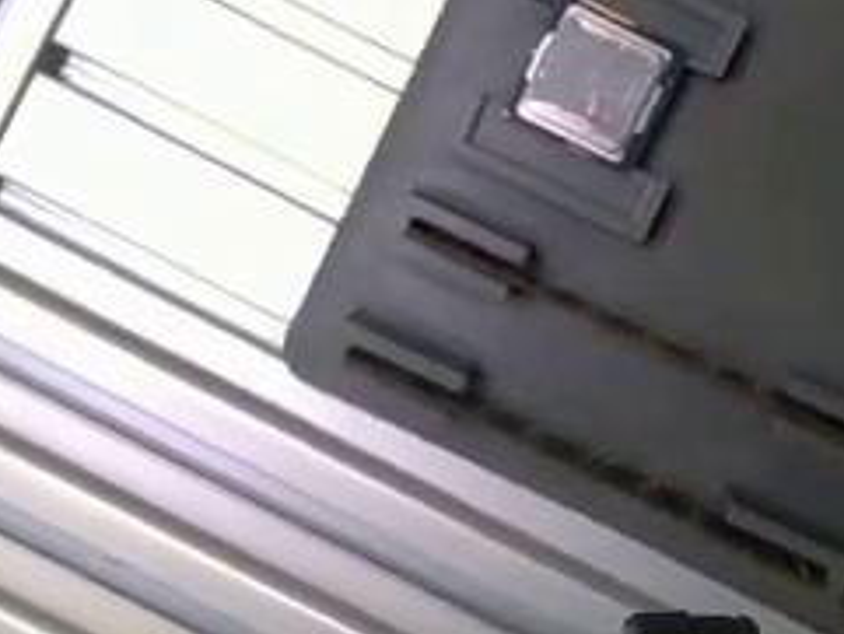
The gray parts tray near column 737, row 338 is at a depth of 14.6 inches.
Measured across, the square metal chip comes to 1.4 inches.
